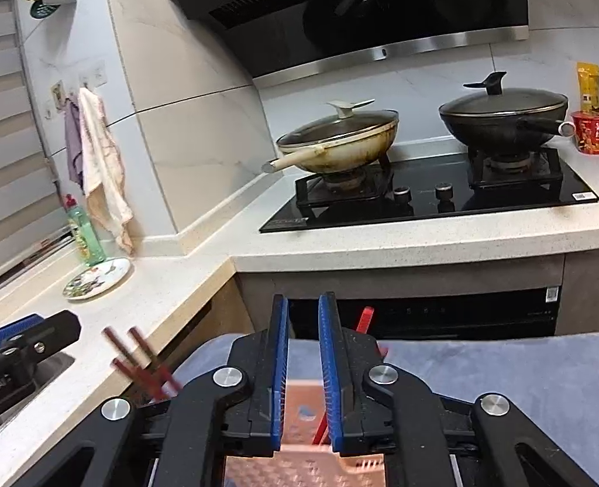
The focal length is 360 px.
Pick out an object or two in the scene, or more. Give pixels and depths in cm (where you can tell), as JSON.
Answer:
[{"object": "red chopstick", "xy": [320, 429]}, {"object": "basket", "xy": [312, 478], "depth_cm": 25.3}]

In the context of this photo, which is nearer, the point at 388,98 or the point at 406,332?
the point at 406,332

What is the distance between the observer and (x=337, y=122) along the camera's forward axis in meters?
0.84

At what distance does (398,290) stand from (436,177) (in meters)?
0.36

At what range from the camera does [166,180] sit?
0.80m

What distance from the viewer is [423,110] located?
103.0 cm

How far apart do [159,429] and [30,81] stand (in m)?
1.22

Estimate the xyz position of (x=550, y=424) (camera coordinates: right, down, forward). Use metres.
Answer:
(0.271, 0.203, 0.288)

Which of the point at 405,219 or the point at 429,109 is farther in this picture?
the point at 429,109

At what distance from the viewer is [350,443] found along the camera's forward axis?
0.07 metres

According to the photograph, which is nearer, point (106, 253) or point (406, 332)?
point (406, 332)

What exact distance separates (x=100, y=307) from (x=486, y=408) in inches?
31.46

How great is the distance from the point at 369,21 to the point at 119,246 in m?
0.94

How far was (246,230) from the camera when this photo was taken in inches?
35.16

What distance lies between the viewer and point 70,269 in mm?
966

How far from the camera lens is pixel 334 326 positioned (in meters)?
0.10

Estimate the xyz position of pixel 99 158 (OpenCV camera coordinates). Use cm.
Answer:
(-48.9, -19.8, 77.0)

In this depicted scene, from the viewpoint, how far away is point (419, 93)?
1009 millimetres
